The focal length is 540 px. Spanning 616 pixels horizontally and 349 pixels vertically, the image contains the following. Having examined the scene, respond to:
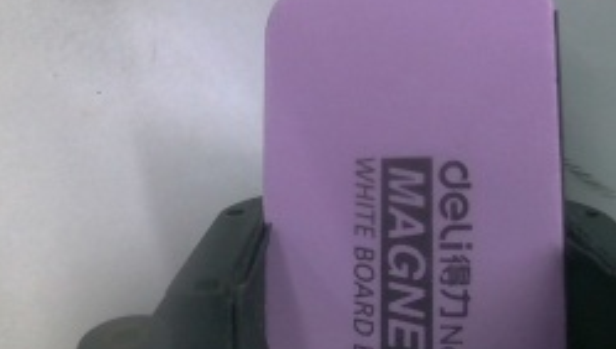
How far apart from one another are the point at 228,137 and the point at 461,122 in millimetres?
97

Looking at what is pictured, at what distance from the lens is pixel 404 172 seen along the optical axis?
0.249 feet

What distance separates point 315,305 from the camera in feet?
0.25

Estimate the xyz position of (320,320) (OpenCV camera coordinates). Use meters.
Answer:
(0.002, 0.021, 0.076)

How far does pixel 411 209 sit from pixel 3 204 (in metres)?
0.10

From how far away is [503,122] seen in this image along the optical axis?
0.07 meters

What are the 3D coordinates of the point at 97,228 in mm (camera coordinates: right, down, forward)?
(-51, 13, 135)

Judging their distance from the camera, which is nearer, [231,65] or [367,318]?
[367,318]

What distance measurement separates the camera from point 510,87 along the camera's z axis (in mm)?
75

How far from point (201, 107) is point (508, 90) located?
0.356 ft

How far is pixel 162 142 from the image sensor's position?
0.15 m

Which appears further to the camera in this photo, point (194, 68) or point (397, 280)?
point (194, 68)

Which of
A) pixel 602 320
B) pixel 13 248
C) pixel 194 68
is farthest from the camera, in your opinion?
pixel 194 68

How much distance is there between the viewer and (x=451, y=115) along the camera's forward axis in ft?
0.25

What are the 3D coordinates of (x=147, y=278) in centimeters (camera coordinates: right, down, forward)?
(-3.8, 2.5, 13.0)

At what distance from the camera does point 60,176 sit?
0.14 meters

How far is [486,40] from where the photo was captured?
0.254 feet

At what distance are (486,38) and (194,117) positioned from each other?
104 mm

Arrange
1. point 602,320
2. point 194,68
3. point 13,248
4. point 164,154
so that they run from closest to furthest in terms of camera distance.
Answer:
point 602,320 → point 13,248 → point 164,154 → point 194,68

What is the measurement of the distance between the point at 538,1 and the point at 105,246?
10.8 cm

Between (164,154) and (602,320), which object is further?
(164,154)

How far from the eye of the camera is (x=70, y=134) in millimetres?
149
